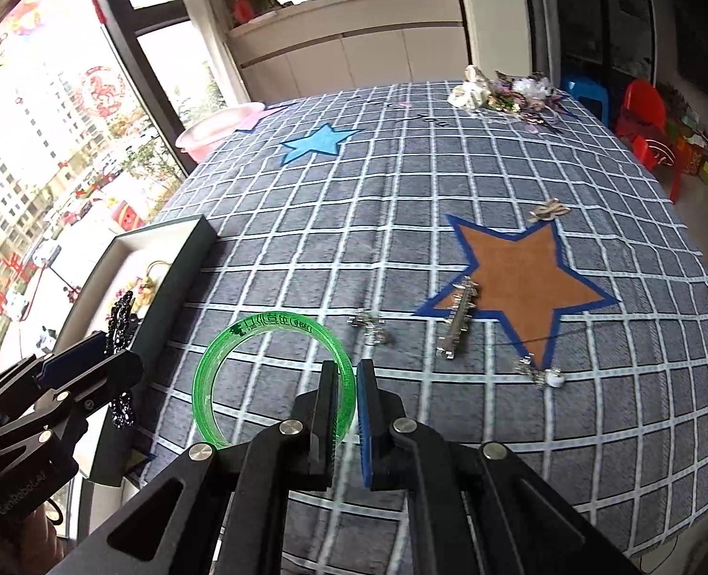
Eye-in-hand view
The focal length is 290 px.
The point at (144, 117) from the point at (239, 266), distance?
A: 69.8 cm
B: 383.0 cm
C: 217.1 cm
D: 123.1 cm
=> D
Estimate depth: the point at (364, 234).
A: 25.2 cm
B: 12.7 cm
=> A
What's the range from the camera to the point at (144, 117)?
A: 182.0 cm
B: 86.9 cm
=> B
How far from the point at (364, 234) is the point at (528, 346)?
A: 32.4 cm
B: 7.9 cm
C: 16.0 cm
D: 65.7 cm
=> C
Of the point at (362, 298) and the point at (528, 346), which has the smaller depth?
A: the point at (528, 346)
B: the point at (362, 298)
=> A
